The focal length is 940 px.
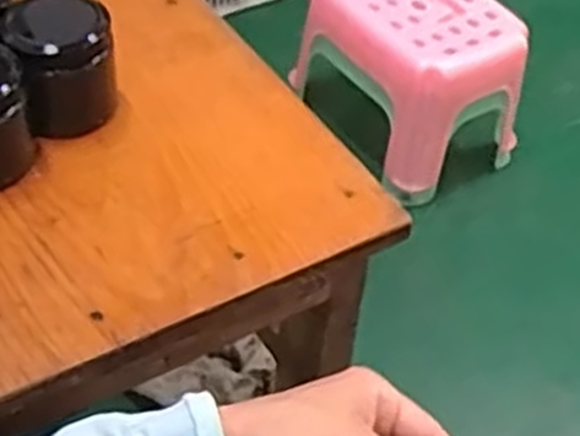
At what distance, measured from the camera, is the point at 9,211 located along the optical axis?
1.751ft

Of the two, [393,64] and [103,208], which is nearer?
[103,208]

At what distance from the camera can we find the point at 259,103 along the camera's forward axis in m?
0.611

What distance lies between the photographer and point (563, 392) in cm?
104.0

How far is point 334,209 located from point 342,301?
0.082 meters

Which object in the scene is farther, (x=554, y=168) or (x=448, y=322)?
(x=554, y=168)

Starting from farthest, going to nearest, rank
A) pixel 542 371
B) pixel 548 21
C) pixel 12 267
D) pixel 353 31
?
pixel 548 21
pixel 353 31
pixel 542 371
pixel 12 267

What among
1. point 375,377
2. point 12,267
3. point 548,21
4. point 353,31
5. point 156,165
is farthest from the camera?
point 548,21

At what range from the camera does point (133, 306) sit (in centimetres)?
49.8

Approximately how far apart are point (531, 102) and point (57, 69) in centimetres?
93.4

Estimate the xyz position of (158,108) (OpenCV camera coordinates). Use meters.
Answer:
(-0.085, -0.070, 0.603)

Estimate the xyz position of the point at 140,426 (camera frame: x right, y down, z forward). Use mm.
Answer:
(-67, 94, 422)

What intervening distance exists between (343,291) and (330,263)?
77mm

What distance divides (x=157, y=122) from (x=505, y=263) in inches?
26.09

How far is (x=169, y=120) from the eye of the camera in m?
0.593

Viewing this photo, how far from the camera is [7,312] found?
48.5 cm

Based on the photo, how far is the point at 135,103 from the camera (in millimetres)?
610

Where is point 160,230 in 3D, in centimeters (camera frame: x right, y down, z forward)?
(-7.4, 0.7, 53.0)

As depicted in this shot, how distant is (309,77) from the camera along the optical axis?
136.0 cm

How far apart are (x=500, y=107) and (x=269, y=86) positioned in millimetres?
636

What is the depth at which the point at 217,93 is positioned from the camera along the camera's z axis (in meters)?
0.613

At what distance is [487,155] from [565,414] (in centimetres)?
39.0

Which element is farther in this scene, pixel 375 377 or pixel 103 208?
pixel 103 208
